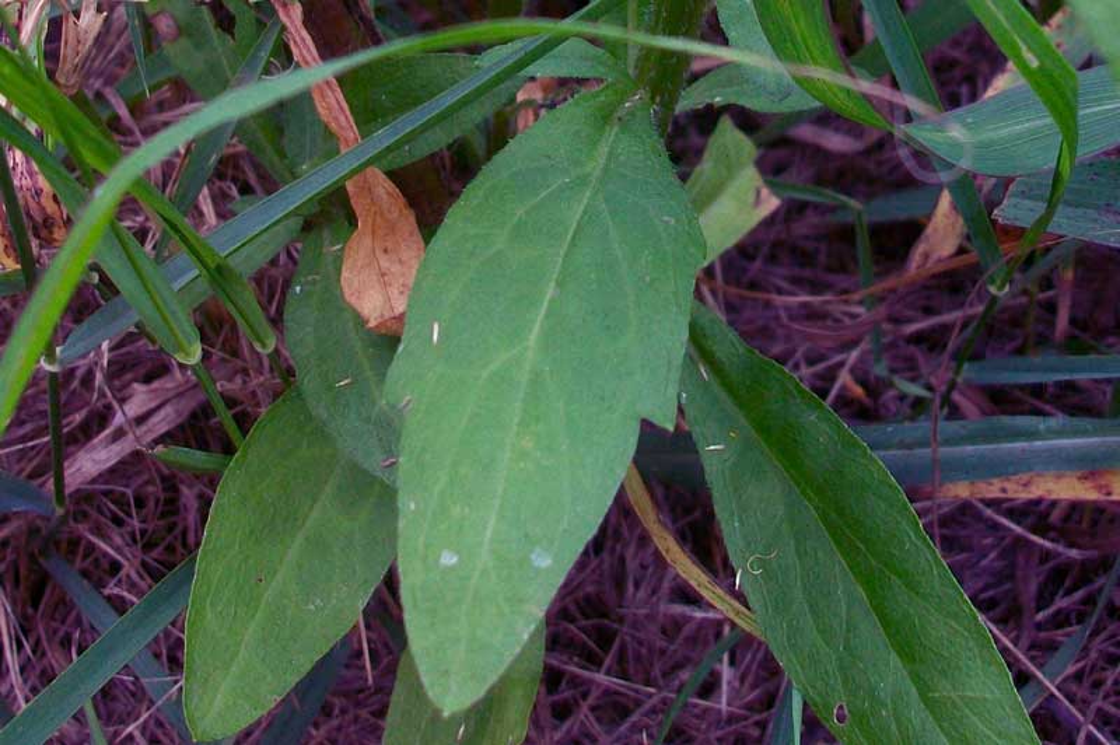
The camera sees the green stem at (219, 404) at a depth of 265 mm.
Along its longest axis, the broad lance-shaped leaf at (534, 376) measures 89 mm.
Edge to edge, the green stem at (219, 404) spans 2 mm.
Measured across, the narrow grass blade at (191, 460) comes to 4 mm.
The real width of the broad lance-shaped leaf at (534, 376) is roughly 38 mm.
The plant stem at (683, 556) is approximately 3 mm in width.
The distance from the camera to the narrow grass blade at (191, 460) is 272 mm.
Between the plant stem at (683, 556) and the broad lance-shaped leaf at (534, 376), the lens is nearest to the broad lance-shaped leaf.
